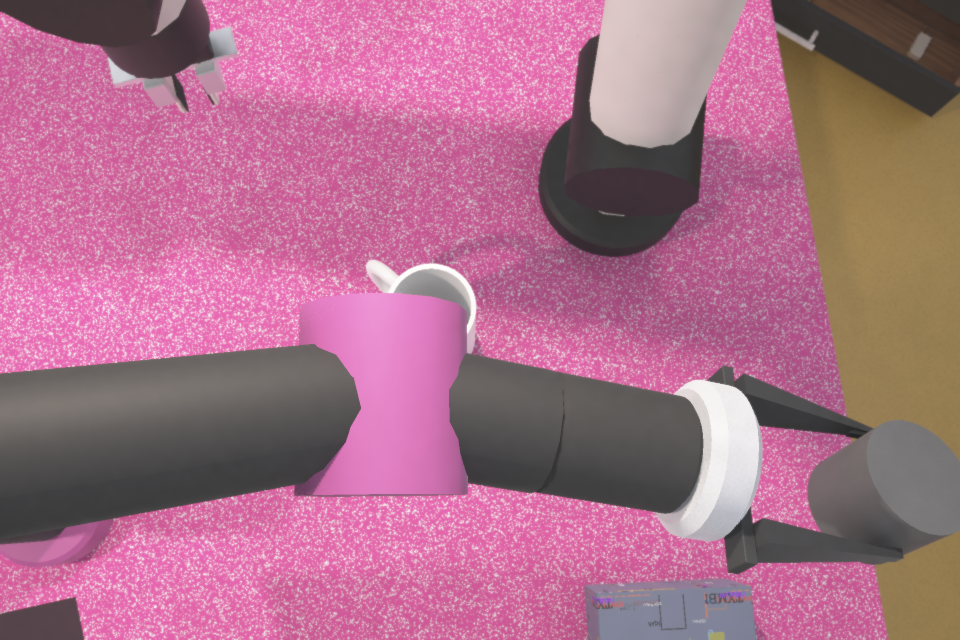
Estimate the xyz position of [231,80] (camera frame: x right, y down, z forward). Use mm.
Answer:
(-224, -216, 803)

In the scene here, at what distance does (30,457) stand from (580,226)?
0.53 metres

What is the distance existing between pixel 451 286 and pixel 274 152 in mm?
224

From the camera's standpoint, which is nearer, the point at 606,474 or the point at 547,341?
the point at 606,474

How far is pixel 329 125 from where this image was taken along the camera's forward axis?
79.5 cm

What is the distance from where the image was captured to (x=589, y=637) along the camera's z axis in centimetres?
69.5

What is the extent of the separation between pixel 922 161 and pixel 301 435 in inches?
61.07

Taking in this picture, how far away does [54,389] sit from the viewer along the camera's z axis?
11.33 inches

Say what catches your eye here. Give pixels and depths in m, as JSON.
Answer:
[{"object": "cylinder", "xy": [888, 489], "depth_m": 0.399}]

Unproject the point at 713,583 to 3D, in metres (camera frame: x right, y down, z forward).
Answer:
(0.178, 0.200, 0.679)

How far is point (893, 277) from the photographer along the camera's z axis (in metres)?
1.54

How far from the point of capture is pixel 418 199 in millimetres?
782

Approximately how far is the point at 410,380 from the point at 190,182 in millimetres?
517

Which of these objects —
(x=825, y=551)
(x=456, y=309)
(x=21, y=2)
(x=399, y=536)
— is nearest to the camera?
(x=456, y=309)

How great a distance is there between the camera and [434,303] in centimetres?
35.3

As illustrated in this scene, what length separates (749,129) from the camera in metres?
0.80

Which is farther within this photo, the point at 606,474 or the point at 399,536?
the point at 399,536

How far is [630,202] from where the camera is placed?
2.182ft
